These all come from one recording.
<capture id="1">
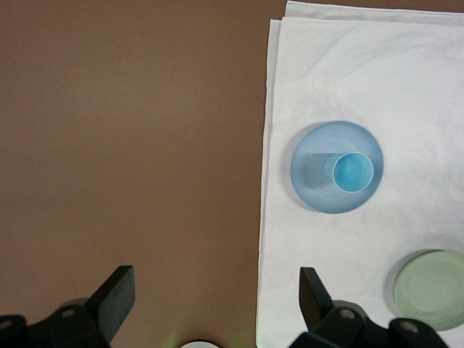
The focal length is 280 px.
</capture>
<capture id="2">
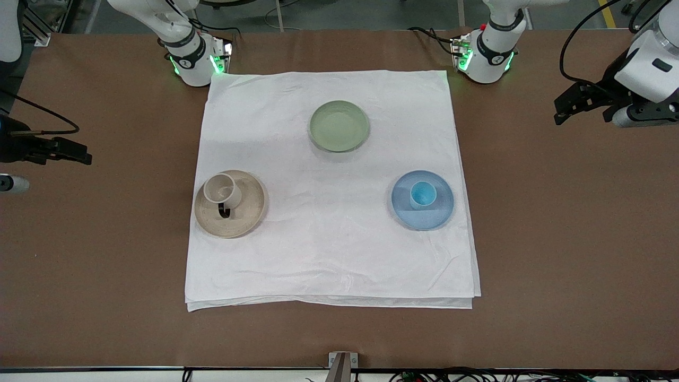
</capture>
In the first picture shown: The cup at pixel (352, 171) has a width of 0.088 meters.
